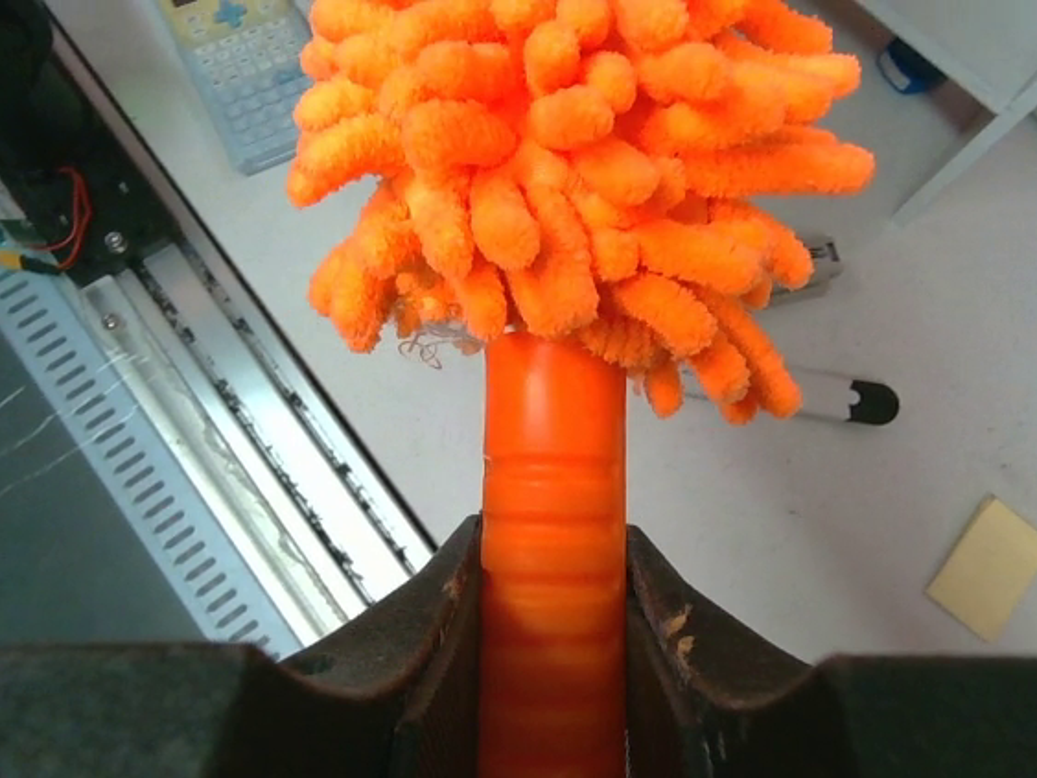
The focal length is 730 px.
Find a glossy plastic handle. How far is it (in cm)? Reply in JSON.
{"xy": [553, 524], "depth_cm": 11.2}
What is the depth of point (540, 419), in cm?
11.3
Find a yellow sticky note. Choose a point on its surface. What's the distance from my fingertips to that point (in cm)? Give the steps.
Where the fingertips would meet: at (557, 535), depth ≈ 14.9 cm
Yellow sticky note: at (982, 581), depth ≈ 45.5 cm
Forward = object depth - fingertip depth = 45.5 - 14.9 = 30.6 cm
Right of the fingertips ≈ 26.4 cm
Down from the fingertips ≈ 6.5 cm
Straight-line distance = sqrt(forward^2 + right^2 + down^2) = sqrt(30.6^2 + 26.4^2 + 6.5^2) = 40.9 cm
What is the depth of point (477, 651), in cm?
10.5
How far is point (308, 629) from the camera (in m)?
0.41
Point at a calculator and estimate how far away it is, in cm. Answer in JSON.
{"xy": [238, 47], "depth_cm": 46.9}
